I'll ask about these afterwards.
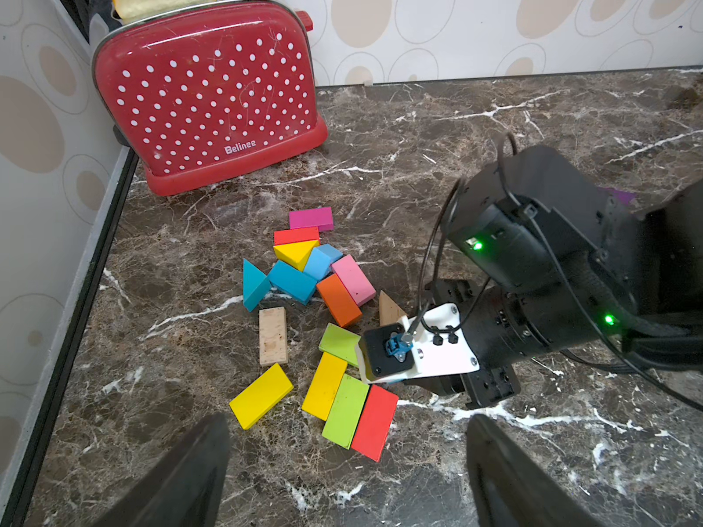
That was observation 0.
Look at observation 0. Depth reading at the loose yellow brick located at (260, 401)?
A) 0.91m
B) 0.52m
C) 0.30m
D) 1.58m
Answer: C)
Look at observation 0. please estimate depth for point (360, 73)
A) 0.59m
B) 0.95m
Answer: A)
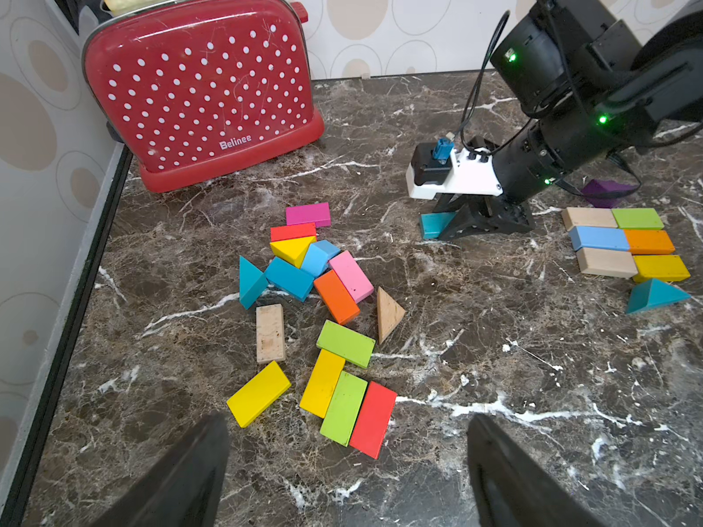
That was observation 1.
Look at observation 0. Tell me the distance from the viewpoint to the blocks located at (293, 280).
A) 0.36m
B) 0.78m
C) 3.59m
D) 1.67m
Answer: A)
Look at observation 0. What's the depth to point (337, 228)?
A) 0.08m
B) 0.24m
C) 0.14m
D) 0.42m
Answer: D)
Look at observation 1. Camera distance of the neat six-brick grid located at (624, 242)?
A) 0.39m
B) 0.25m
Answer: A)
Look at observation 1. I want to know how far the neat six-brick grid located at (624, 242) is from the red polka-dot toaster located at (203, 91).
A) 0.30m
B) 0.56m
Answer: B)
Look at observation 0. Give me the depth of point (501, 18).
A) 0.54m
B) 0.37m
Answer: A)
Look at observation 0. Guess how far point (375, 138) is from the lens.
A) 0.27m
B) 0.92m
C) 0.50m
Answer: C)
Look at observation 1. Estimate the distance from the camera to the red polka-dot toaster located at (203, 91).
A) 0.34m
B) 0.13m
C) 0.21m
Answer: A)
